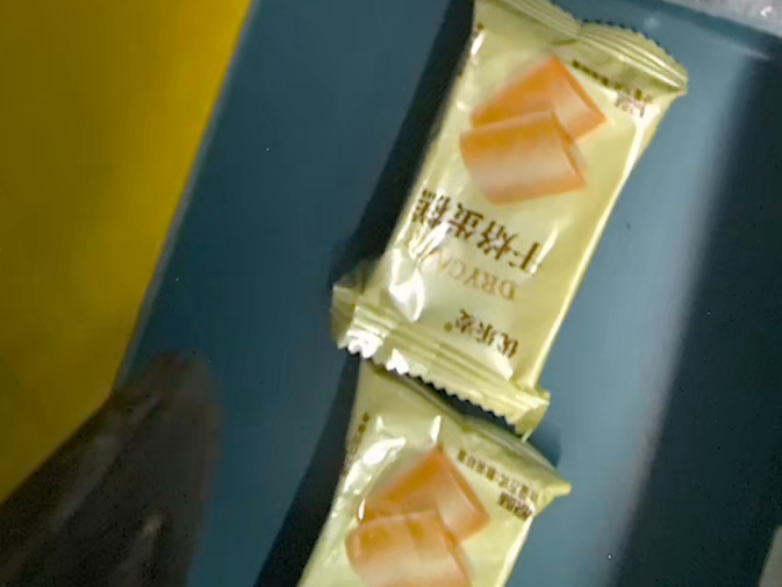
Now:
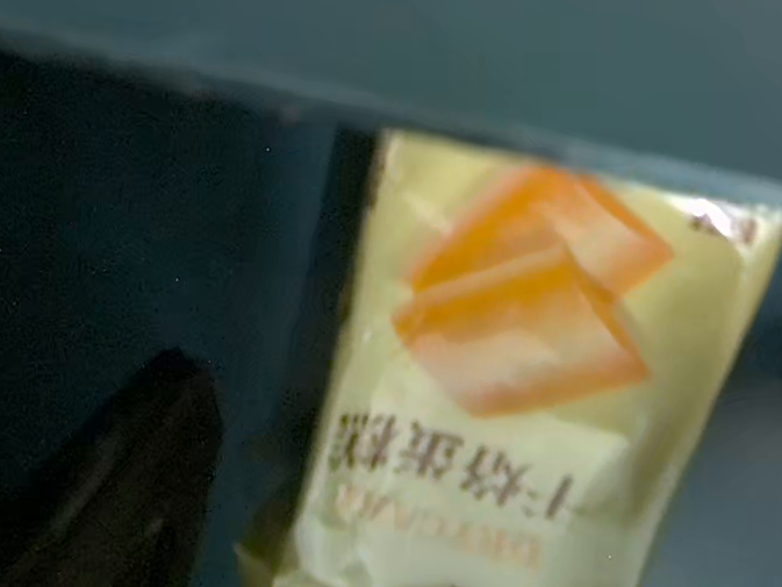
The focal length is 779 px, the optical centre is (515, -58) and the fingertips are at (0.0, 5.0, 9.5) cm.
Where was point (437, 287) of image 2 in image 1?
[484, 126]
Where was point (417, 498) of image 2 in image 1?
[452, 250]
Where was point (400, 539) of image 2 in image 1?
[438, 276]
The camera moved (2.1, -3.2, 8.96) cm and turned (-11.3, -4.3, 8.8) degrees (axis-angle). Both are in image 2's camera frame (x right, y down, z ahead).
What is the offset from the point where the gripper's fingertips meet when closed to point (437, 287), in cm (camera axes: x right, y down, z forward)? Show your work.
Same point in image 1: (484, 126)
Lens distortion: small
Without the rotation = (484, 126) rotated by (11.3, 4.3, -8.8) degrees = (559, -32)
Disparity in y = -32 − 287 = -319 px
Pixels from centre = -32 − (-58) = 26 px
Depth = (focal length × move down − pixels from centre × move ahead) ÷ disparity = (779 × (-3.2) − 26 × 8.96) ÷ (-319) = (-2492.8 − 232.96) ÷ (-319) = -2725.76 ÷ (-319) = 8.5 cm
Right of the camera ≈ -0.9 cm
Down from the camera ≈ 3.5 cm
From the fingertips = (right, down, depth) − fingertips = (-0.9, 3.5, 8.5) − (0.0, 5.0, 9.5) = (-0.9, -1.5, -1.0) cm
Would the fingertips close on that exact spot? maybe
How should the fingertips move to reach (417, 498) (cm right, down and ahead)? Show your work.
Same point in image 1: (452, 250)
Lens distortion: small
Without the rotation = (452, 250) rotated by (11.3, 4.3, -8.8) degrees = (546, 85)
Disparity in y = 85 − 498 = -413 px
Pixels from centre = 85 − (-58) = 143 px
Depth = (focal length × move down − pixels from centre × move ahead) ÷ disparity = (779 × (-3.2) − 143 × 8.96) ÷ (-413) = (-2492.8 − 1281.28) ÷ (-413) = -3774.08 ÷ (-413) = 9.1 cm
Right of the camera ≈ -1.2 cm
Down from the camera ≈ 6.1 cm
From the fingertips = (right, down, depth) − fingertips = (-1.2, 6.1, 9.1) − (0.0, 5.0, 9.5) = (-1.2, 1.1, -0.4) cm
Would the fingertips close on that exact spot? yes
